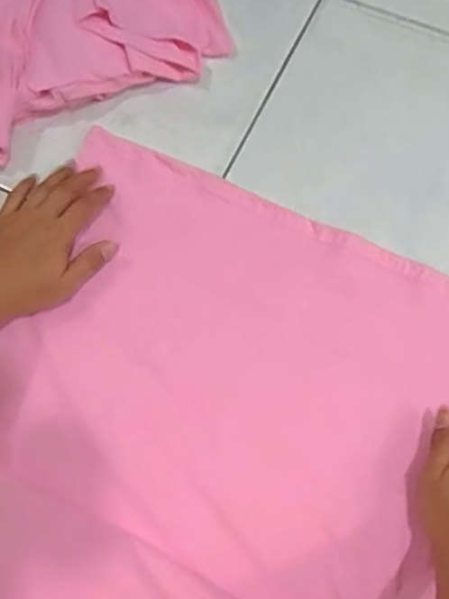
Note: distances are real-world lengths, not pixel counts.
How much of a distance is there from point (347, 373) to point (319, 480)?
10.9 cm

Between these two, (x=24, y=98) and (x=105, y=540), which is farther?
(x=24, y=98)

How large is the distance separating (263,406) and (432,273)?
216mm

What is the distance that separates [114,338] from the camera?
55.1 centimetres

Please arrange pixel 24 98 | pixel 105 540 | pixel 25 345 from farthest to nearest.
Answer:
pixel 24 98
pixel 25 345
pixel 105 540

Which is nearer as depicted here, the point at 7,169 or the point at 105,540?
the point at 105,540

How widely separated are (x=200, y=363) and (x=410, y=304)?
0.703ft

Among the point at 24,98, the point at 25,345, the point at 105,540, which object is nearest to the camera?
the point at 105,540

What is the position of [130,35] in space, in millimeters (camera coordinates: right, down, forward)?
(-109, -281, 641)

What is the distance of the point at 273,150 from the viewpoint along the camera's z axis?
0.644 meters

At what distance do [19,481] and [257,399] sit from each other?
0.772 ft

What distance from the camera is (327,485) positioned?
516mm

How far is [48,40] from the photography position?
631 millimetres

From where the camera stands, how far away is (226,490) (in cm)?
50.4

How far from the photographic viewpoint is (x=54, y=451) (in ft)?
1.613

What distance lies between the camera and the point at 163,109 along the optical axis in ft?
2.138

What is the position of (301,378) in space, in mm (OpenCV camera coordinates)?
(71, 82, 562)

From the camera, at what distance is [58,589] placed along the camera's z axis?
16.77 inches

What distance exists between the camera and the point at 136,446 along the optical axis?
51.0 cm

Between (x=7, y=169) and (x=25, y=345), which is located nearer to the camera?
(x=25, y=345)

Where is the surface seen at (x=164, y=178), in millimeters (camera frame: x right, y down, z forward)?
(-68, -121, 602)

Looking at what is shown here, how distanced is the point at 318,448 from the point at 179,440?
13.0 centimetres

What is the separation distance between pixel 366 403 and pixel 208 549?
0.203 meters
